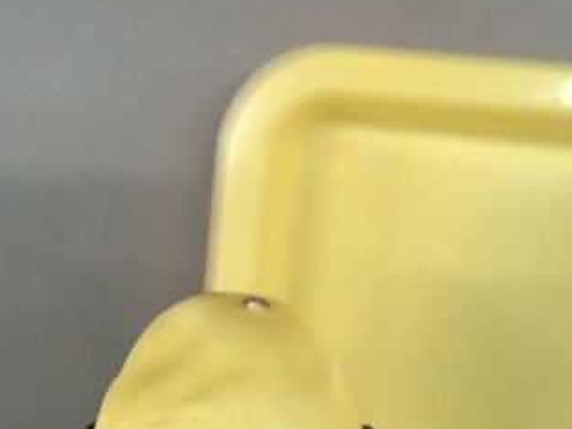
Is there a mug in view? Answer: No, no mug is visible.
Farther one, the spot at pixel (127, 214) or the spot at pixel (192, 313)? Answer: spot at pixel (127, 214)
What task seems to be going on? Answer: Possibly reaching toward a tray; it's unclear
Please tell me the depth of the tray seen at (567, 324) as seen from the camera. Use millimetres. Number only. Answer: 259
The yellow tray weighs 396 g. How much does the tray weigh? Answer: 396 g
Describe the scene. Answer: A shiny yellow tray with a raised rim and rounded corner sits on a plain grey surface, running out of view on the right. At the bottom edge, a rounded yellow, slightly wrinkled shape with a small metallic spot on top partly covers it, and is probably part of the gripper.
